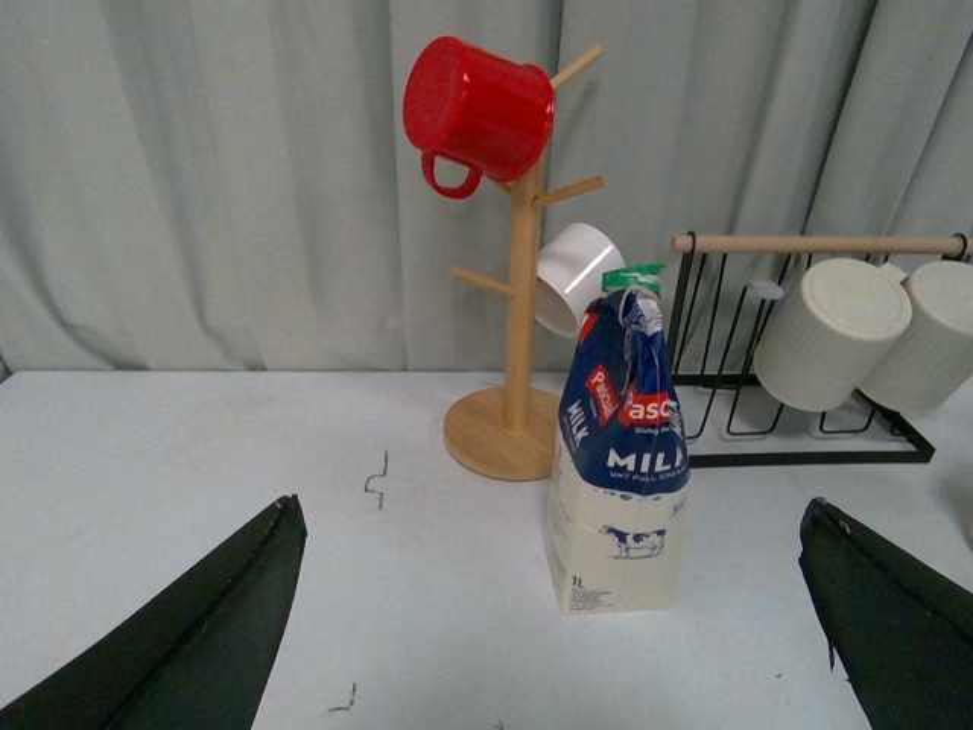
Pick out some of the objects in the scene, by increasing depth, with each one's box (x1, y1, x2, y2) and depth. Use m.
- milk carton: [544, 286, 689, 613], 0.340 m
- red mug: [403, 36, 555, 199], 0.345 m
- white cup: [754, 259, 912, 412], 0.423 m
- white cup: [859, 262, 973, 412], 0.437 m
- white cup: [535, 224, 625, 338], 0.470 m
- wooden mug tree: [444, 46, 604, 481], 0.524 m
- black dish rack: [667, 231, 970, 468], 0.541 m

